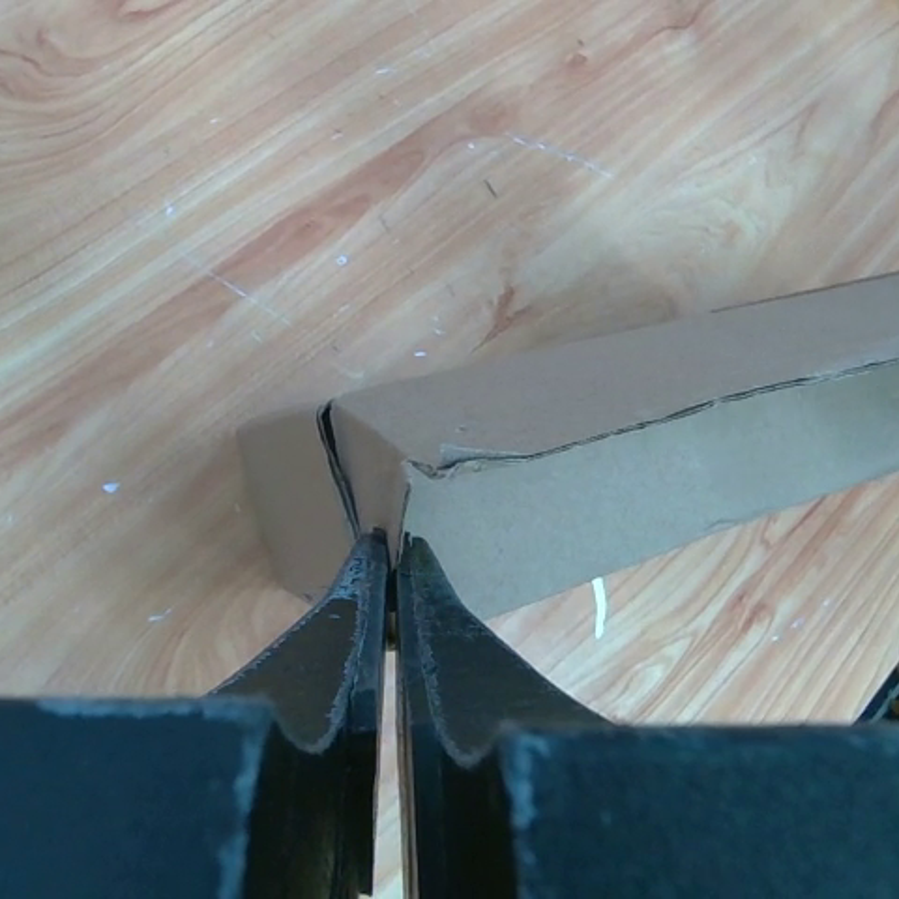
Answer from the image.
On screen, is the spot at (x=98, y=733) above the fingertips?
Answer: no
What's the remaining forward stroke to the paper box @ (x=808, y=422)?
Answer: about 42 millimetres
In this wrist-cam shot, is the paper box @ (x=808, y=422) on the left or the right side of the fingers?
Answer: right
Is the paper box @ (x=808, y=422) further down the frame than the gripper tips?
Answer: no
